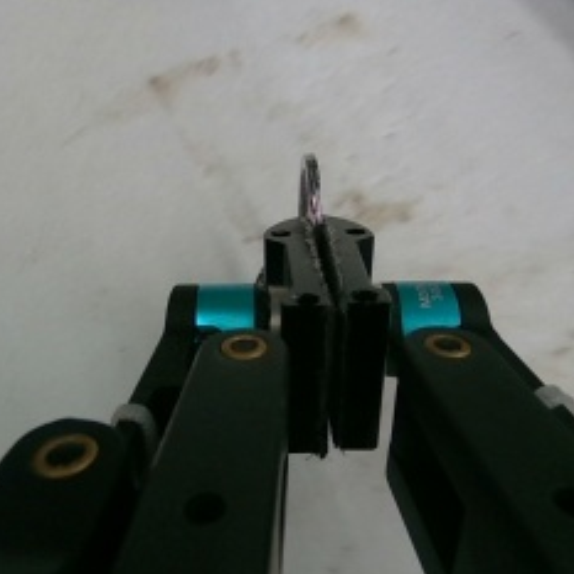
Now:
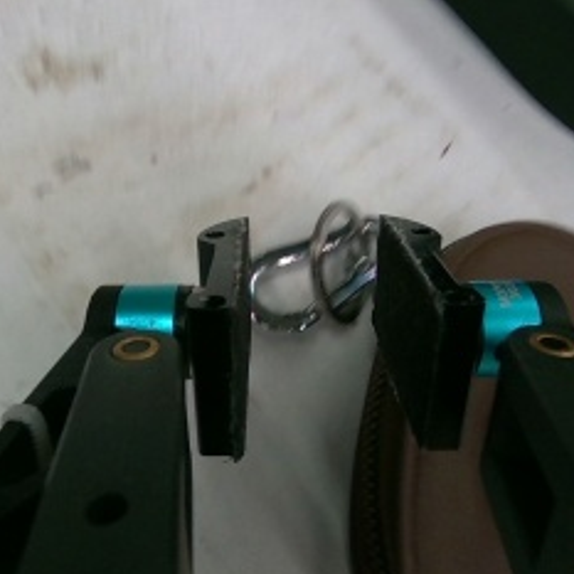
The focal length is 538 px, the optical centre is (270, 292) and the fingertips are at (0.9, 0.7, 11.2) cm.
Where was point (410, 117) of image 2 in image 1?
out of view
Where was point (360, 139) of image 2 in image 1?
out of view
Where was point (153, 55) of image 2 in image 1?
[457, 200]
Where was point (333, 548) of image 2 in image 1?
out of view
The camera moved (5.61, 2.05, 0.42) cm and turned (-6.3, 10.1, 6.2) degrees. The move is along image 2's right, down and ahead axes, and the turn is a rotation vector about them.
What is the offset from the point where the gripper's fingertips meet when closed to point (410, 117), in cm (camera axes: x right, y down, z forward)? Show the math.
Same point in image 1: out of view, so can't triangulate
Depth by eye ≈ 16.6 cm
Right of the camera = (x - centre x) × depth / focal length = (410 - 270) × 16.6 / 538 = 4.3 cm
Down from the camera = (y - centre y) × depth / focal length = (117 - 292) × 16.6 / 538 = -5.4 cm
From the fingertips = (right, down, depth) - fingertips = (4.3, -5.4, 16.6) - (0.9, 0.7, 11.2) = (3.4, -6.1, 5.4) cm
Would closing now pinch that exact spot? no
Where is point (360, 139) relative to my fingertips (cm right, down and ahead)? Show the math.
Same point in image 1: out of view, so can't triangulate
Depth by eye ≈ 15.9 cm
Right of the camera = (x - centre x) × depth / focal length = (360 - 270) × 15.9 / 538 = 2.7 cm
Down from the camera = (y - centre y) × depth / focal length = (139 - 292) × 15.9 / 538 = -4.5 cm
From the fingertips = (right, down, depth) - fingertips = (2.7, -4.5, 15.9) - (0.9, 0.7, 11.2) = (1.8, -5.2, 4.7) cm
Would closing now pinch that exact spot? no
